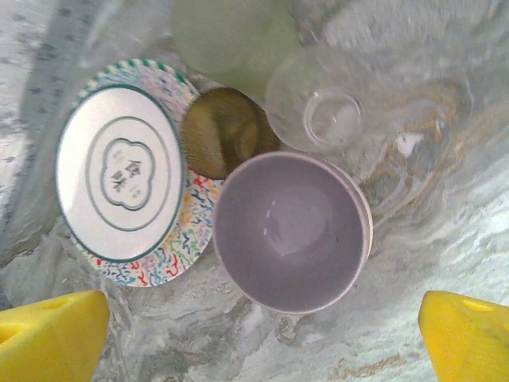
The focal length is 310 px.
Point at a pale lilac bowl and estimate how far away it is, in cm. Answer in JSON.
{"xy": [294, 223], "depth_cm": 28.3}
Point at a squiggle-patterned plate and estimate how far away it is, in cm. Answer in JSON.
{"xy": [165, 83], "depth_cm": 34.1}
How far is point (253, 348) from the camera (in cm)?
32.8
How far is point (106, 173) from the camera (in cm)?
37.8
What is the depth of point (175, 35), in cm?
21.9
